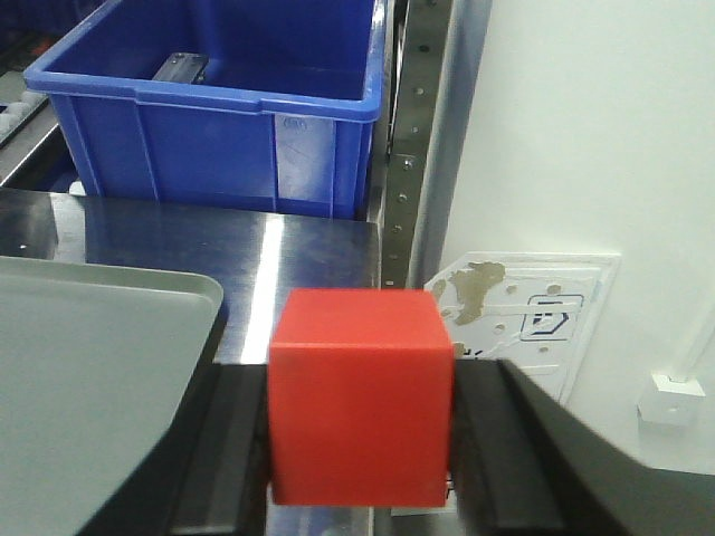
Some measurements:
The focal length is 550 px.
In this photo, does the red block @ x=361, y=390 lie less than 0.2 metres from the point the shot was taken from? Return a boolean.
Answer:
true
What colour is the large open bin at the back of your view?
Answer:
Blue
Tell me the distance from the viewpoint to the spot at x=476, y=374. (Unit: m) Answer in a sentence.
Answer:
In this image, the depth of the spot at x=476, y=374 is roughly 0.107 metres.
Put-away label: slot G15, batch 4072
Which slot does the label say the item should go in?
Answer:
The label says it should go in slot G15.
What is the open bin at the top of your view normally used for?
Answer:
Storing or carrying items
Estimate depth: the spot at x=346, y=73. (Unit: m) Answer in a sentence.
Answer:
The z-distance from the camera to the spot at x=346, y=73 is 0.957 metres.
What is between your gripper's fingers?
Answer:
A red block
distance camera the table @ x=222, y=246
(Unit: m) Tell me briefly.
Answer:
The depth at the table @ x=222, y=246 is 0.554 metres.
